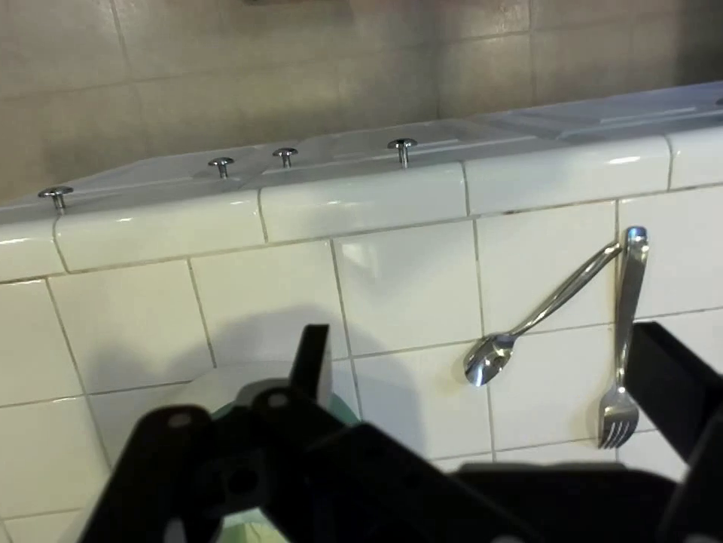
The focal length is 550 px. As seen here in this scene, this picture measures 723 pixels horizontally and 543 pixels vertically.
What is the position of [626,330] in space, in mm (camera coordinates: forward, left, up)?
(449, -219, -49)

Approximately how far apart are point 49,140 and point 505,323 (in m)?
1.33

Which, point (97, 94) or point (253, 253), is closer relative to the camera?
point (253, 253)

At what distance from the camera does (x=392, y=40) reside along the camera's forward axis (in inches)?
51.06

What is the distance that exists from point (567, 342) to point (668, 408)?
13.32 inches

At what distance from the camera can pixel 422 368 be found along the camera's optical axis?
0.47 metres

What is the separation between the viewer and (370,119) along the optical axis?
1.35 m

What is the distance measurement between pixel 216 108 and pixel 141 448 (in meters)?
1.36

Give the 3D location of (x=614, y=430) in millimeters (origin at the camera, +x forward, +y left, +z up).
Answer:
(473, -221, -138)

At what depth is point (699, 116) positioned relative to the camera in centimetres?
50.1

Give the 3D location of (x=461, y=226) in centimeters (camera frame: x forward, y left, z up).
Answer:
(42.8, -7.8, 3.5)

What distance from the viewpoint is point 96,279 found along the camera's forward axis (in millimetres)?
442

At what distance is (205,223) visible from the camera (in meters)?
0.43

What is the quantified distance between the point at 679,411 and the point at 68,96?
59.47 inches

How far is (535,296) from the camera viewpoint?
446 millimetres

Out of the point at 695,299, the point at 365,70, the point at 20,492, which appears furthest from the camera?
the point at 365,70

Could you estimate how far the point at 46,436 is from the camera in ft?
1.60

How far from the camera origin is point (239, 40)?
130.4 centimetres

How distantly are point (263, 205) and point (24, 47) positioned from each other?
4.027 feet

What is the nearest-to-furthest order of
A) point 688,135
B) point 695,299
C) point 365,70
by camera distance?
point 688,135 → point 695,299 → point 365,70

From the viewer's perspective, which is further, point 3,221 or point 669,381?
point 3,221

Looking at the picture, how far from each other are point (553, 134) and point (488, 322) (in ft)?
0.91

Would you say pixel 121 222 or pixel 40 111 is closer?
pixel 121 222
